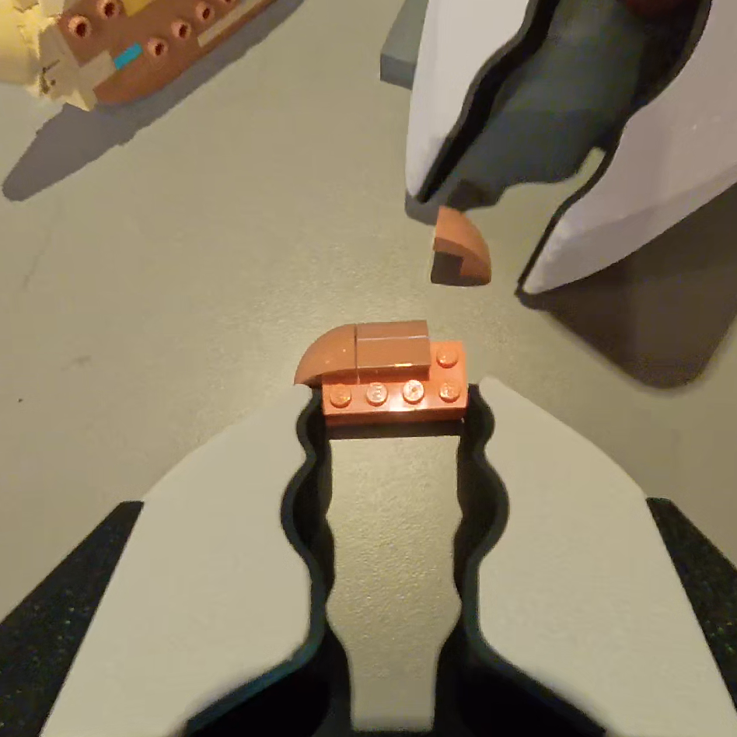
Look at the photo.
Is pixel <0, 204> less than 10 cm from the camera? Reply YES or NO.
NO
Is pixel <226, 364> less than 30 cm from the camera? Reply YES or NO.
YES
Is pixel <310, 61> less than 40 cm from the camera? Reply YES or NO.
YES
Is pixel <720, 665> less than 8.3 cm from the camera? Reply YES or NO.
YES
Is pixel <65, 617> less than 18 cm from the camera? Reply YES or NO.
YES
